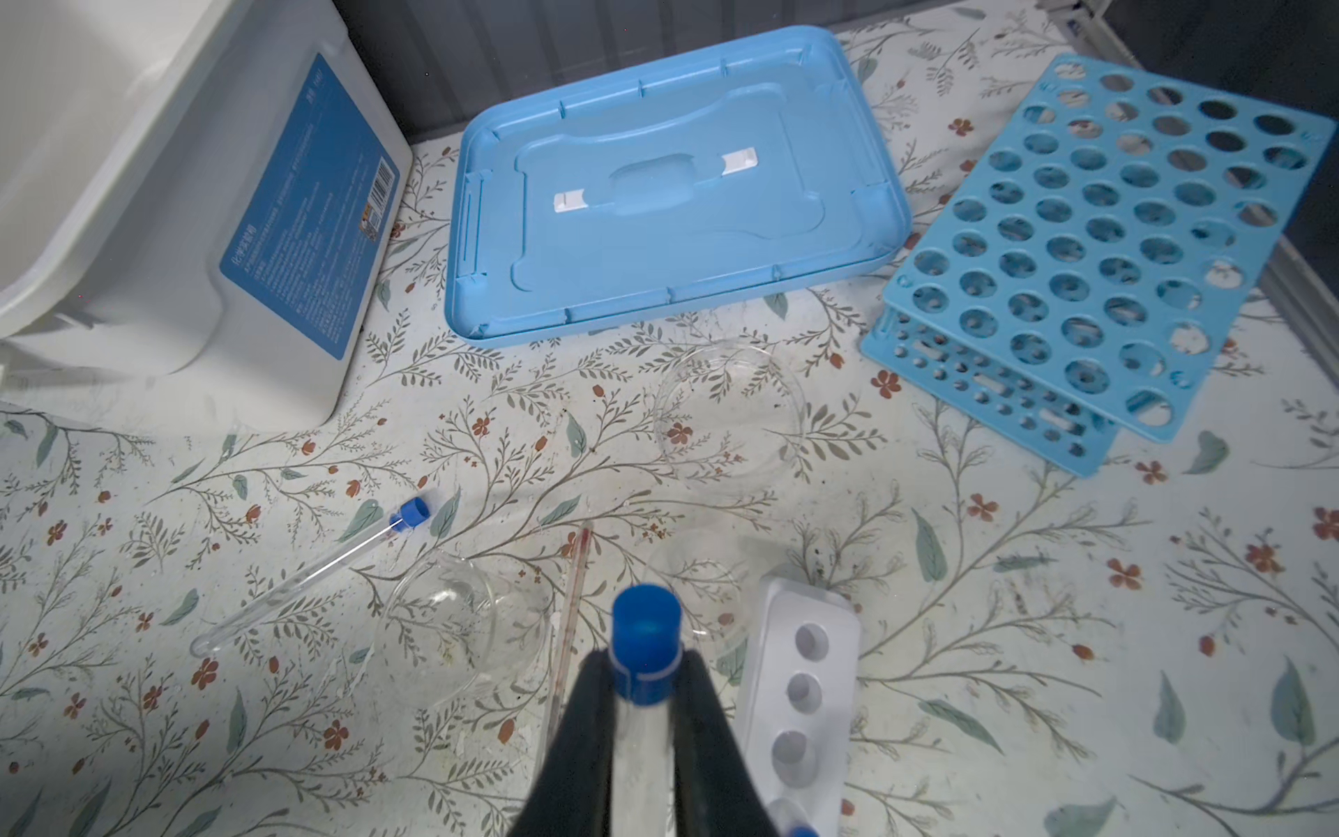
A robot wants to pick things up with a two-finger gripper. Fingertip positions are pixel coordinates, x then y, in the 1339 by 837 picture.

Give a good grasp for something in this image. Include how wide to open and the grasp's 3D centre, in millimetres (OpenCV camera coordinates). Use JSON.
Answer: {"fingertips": [[287, 546], [333, 622]], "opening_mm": 66, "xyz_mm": [-214, 105, 300]}

